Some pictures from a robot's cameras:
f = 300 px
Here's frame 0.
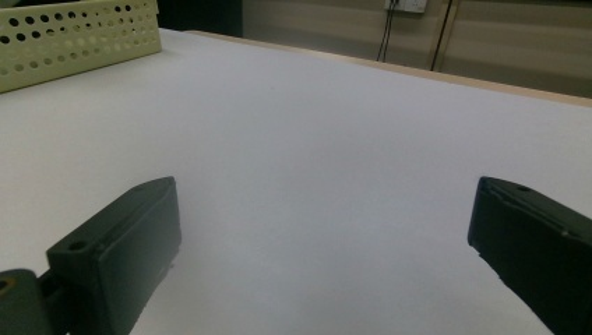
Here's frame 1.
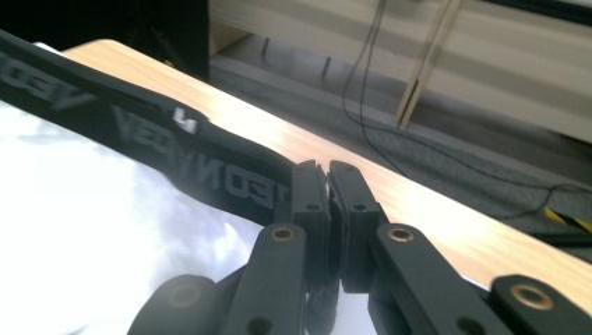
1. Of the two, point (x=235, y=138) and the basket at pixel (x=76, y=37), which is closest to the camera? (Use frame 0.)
Point (x=235, y=138).
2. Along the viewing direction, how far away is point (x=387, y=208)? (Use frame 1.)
Approximately 329 mm.
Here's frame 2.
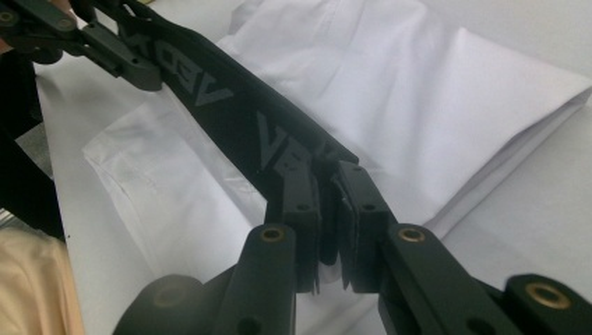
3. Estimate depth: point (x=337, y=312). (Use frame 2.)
Approximately 128 mm.
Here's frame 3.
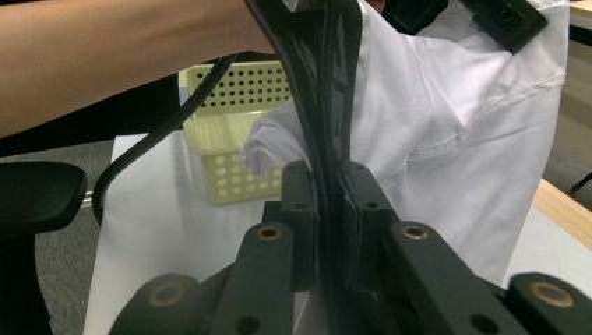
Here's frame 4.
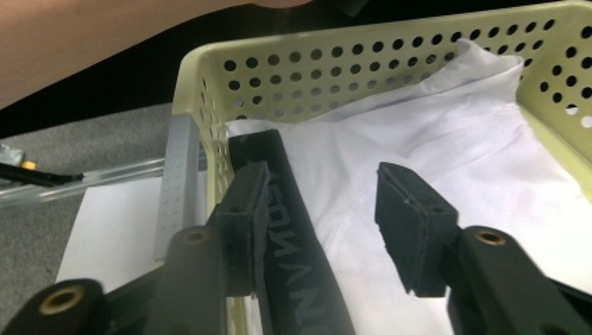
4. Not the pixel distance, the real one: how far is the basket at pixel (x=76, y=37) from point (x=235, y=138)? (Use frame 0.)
Approximately 290 mm.
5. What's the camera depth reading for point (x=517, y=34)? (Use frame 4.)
Approximately 225 mm.
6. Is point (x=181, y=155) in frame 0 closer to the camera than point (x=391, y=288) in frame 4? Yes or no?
No.
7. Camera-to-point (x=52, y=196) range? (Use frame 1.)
Approximately 279 mm.
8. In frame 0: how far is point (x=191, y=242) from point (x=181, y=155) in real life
Approximately 94 mm.
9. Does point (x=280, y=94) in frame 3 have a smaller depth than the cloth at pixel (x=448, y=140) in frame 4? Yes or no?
No.
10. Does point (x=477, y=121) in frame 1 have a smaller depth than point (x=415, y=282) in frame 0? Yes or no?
No.
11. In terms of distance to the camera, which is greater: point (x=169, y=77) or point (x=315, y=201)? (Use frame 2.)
Point (x=169, y=77).
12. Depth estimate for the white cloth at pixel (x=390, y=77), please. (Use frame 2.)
Approximately 194 mm.
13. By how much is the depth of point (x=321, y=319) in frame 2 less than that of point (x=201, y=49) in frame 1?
1173 mm.
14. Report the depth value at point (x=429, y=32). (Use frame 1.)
Approximately 1141 mm.
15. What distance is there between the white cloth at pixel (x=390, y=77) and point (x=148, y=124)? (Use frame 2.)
Approximately 171 mm.
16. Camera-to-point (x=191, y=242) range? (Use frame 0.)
Approximately 174 mm.
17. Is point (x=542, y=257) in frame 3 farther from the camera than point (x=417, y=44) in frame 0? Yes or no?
No.
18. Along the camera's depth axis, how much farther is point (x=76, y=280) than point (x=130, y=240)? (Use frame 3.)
Approximately 664 mm.
